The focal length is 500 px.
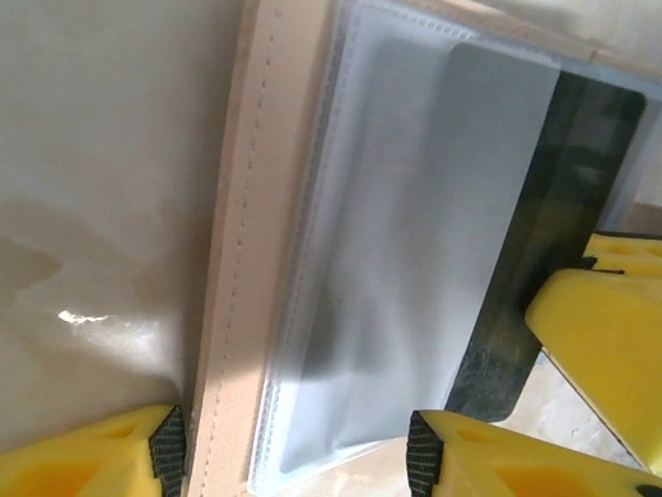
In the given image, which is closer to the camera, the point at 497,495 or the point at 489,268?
the point at 497,495

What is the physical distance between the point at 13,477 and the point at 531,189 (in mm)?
108

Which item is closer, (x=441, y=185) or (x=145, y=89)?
(x=145, y=89)

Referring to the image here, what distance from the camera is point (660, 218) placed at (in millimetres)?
210

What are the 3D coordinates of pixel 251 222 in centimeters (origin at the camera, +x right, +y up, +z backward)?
(-1.3, 0.4, -7.9)

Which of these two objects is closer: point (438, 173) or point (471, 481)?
point (471, 481)

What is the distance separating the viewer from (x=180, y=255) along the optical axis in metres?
0.081

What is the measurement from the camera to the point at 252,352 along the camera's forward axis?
0.294ft

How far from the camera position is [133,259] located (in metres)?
0.076

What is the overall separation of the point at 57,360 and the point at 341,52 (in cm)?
6.5

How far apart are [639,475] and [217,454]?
0.068 metres

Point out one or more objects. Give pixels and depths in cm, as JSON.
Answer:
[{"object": "card holder", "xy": [228, 258], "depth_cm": 7.9}, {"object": "grey card", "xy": [555, 194], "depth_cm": 11.6}]

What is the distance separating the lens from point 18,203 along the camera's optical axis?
0.205 ft

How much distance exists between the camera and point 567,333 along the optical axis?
11.2cm

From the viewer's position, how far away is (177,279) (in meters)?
0.083

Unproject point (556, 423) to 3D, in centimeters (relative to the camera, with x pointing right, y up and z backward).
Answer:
(10.9, -8.5, -24.9)

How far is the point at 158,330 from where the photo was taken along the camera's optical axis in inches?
3.32
